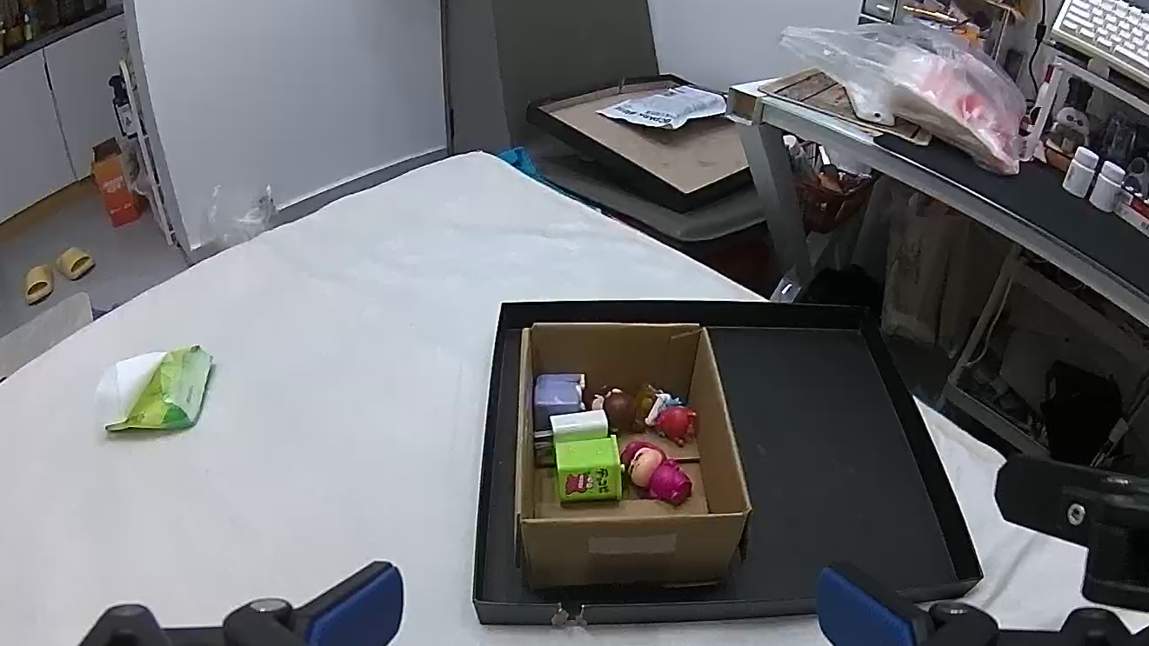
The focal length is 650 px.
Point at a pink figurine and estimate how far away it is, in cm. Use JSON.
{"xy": [659, 474], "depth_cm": 48.8}
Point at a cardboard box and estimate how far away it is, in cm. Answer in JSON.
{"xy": [633, 522], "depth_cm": 38.7}
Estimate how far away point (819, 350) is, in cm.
65.1
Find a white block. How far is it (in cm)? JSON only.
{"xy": [578, 428], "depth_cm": 50.3}
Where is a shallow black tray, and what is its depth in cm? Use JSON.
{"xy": [829, 443], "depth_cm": 56.4}
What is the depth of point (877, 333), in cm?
64.2
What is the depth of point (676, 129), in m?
1.052
